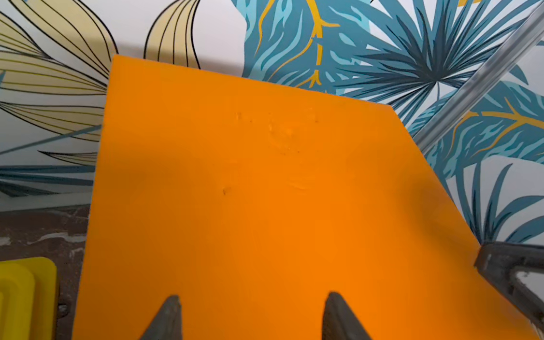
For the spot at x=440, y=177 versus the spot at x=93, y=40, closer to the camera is the spot at x=93, y=40.
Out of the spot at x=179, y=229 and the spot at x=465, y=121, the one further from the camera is the spot at x=465, y=121.
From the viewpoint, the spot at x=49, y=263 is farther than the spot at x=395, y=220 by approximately 7.3 centimetres.
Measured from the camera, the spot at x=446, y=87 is 70.2 centimetres away.
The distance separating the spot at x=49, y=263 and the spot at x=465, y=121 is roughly 80.0 centimetres.
